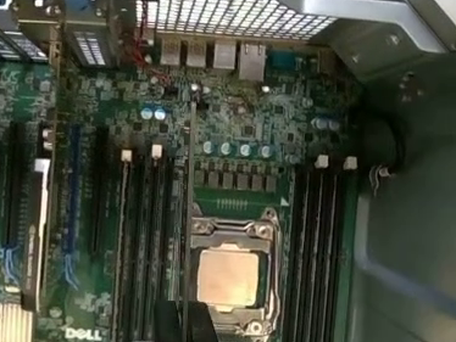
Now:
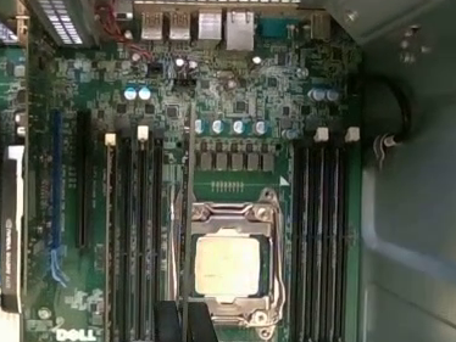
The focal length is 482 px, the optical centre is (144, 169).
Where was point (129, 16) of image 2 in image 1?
[151, 43]
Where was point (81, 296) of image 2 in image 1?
[90, 298]
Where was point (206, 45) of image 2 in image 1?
[220, 72]
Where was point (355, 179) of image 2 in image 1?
[350, 204]
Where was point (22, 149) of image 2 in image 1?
[48, 162]
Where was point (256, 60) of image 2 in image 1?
[265, 89]
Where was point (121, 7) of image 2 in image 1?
[143, 35]
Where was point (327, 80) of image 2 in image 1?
[329, 111]
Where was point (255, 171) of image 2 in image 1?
[258, 191]
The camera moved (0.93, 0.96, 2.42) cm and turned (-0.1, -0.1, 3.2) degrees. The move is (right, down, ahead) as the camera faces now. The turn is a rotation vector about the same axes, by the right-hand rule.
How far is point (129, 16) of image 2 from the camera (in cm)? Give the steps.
In image 1: (151, 43)
Lens distortion: small
Without the rotation = (151, 43) rotated by (0.1, 0.1, -3.2) degrees = (145, 42)
Shift in y = 42 - 16 = 26 px
Pixels from centre = 42 - 169 = -127 px
Depth = (focal length × move down - pixels from centre × move ahead) / shift = (482 × 0.96 - (-127) × 2.42) / 26 = (462.72 - (-307.34)) / 26 = 770.06 / 26 = 29.6 cm
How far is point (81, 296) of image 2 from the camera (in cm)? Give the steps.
In image 1: (90, 298)
Lens distortion: small
Without the rotation = (90, 298) rotated by (0.1, 0.1, -3.2) degrees = (98, 300)
Shift in x = 98 - 81 = 17 px
Pixels from centre = 98 - 144 = -46 px
Depth = (focal length × move right - pixels from centre × move ahead) / shift = (482 × 0.93 - (-46) × 2.42) / 17 = (448.26 - (-111.32)) / 17 = 559.58 / 17 = 32.9 cm
